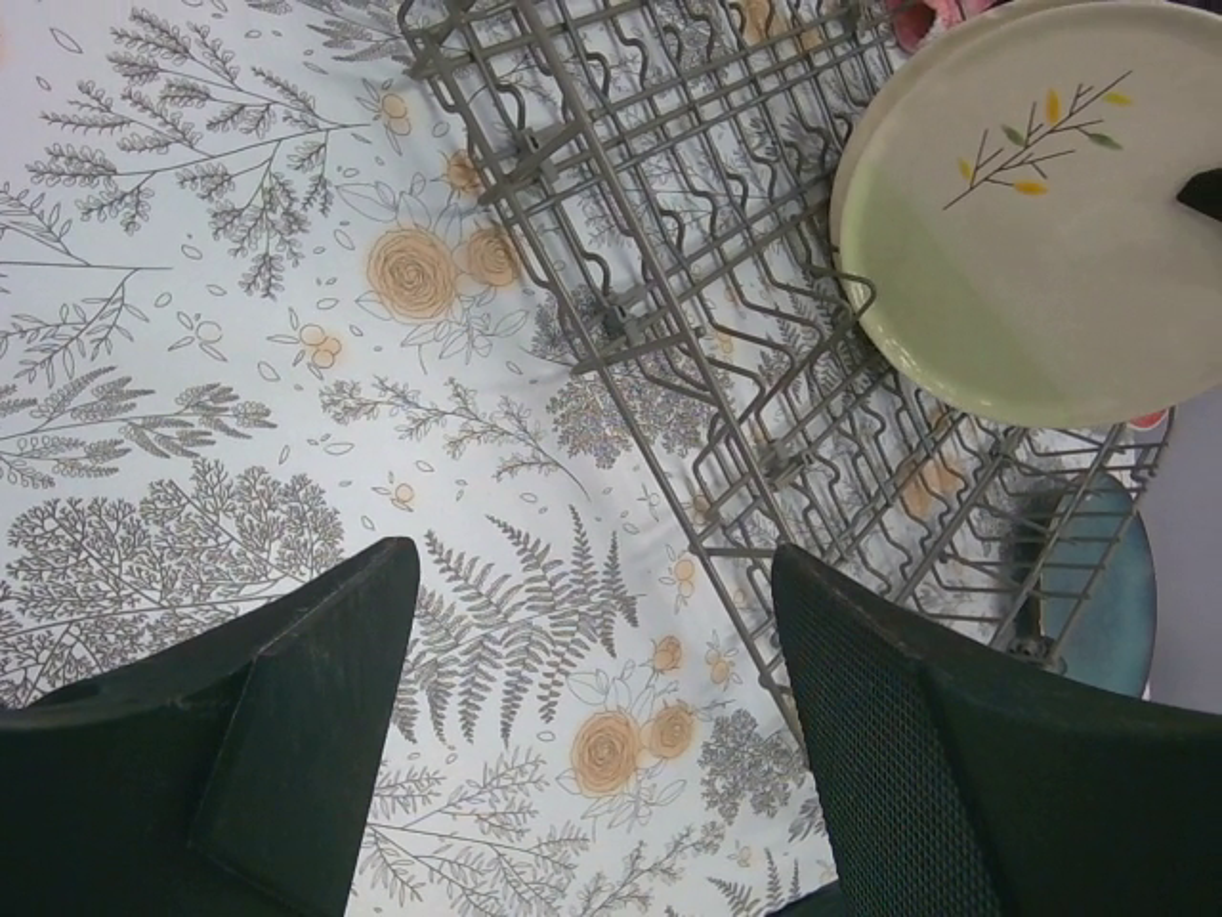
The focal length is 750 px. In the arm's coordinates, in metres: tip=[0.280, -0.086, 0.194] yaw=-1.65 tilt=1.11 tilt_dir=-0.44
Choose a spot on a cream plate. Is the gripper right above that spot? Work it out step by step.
Cream plate: at (1020, 234)
Where the gripper would land: (331, 553)
Error right in the picture ≈ 0.304 m
Error up in the picture ≈ 0.167 m
Picture right, in the arm's axes = (cos(yaw), sin(yaw)) = (cos(-1.65), sin(-1.65)) = (-0.079, -0.997)
Picture up, in the arm's axes = (-sin(yaw), cos(yaw)) = (0.997, -0.079)
Move = error right · picture right + error up · picture up = 0.304 · (-0.079, -0.997) + 0.167 · (0.997, -0.079) = (0.142, -0.316) m
New position = tip + move = (0.280, -0.086) + (0.142, -0.316) = (0.422, -0.402) m
Distance to move = √(0.142² + (-0.316)²) = 0.346 m
Lined up (within 0.02 m)? 0.346 ≥ 0.02, so no
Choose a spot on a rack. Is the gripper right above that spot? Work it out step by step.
Rack: at (655, 142)
Where the gripper would land: (331, 553)
Error right in the picture ≈ 0.152 m
Error up in the picture ≈ 0.216 m
Picture right, in the arm's axes = (cos(yaw), sin(yaw)) = (cos(-1.65), sin(-1.65)) = (-0.079, -0.997)
Picture up, in the arm's axes = (-sin(yaw), cos(yaw)) = (0.997, -0.079)
Move = error right · picture right + error up · picture up = 0.152 · (-0.079, -0.997) + 0.216 · (0.997, -0.079) = (0.203, -0.169) m
New position = tip + move = (0.280, -0.086) + (0.203, -0.169) = (0.483, -0.255) m
Distance to move = √(0.203² + (-0.169)²) = 0.264 m
Lined up (within 0.02 m)? 0.264 ≥ 0.02, so no
